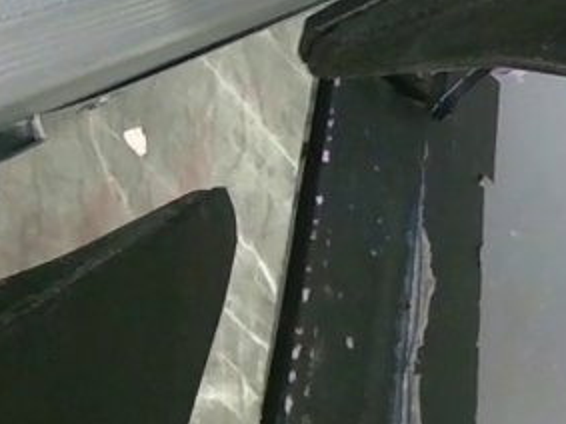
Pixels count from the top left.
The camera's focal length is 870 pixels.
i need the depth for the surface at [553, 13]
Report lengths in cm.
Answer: Estimated at 10.8 centimeters.
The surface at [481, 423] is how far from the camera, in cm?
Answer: Roughly 41.2 centimeters.
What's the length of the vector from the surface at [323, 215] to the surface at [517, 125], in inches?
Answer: Somewhere around 7.3 inches.
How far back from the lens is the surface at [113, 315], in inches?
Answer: The surface at [113, 315] sits about 4.5 inches away.
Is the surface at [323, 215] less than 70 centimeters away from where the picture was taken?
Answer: Yes
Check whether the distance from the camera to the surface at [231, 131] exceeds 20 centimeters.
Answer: Yes
